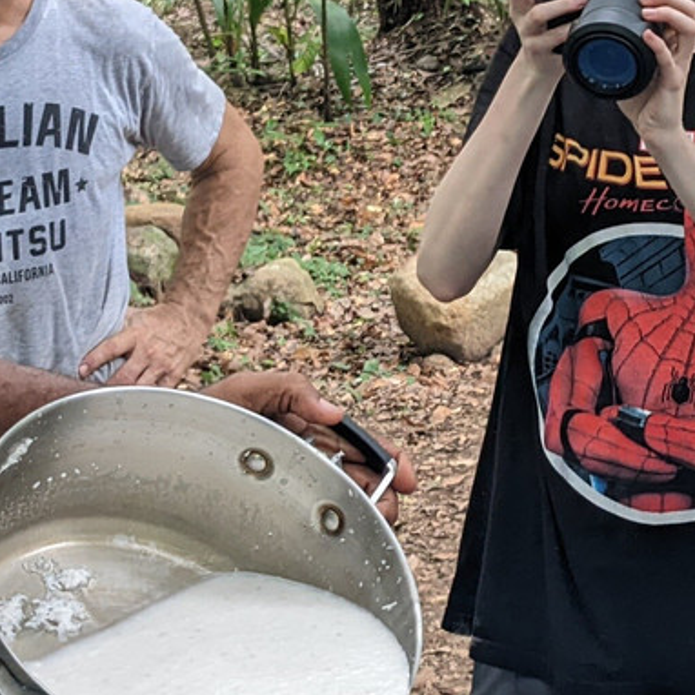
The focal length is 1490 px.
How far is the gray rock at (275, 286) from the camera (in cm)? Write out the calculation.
Endpoints: (229, 299), (322, 299)
Real size ≈ 37.5 cm
Size in the image = 322 - 229 = 93 px
Distance = focal length · real size / size in the image = 1490 · 37.5 / 93 = 600.8 cm
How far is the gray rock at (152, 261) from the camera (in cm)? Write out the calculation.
Endpoints: (151, 225), (151, 297)
Real size ≈ 28.7 cm
Size in the image = 297 - 225 = 72 px
Distance = focal length · real size / size in the image = 1490 · 28.7 / 72 = 593.9 cm
